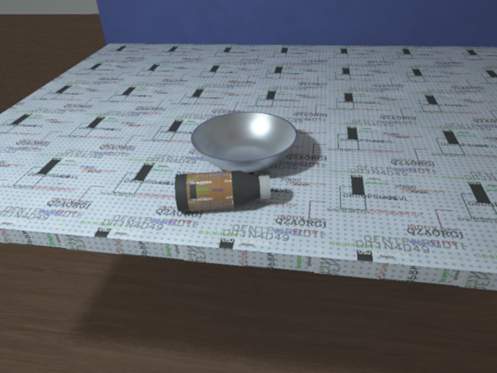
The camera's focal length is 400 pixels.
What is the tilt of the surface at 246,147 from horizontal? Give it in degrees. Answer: 3
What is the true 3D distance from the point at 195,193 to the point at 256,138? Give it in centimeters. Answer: 20.6
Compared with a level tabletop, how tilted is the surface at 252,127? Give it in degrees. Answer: 51
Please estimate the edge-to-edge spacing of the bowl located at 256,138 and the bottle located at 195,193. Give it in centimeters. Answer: 1.5
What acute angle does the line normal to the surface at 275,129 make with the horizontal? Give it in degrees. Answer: 35
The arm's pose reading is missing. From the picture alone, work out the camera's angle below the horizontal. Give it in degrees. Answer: 35
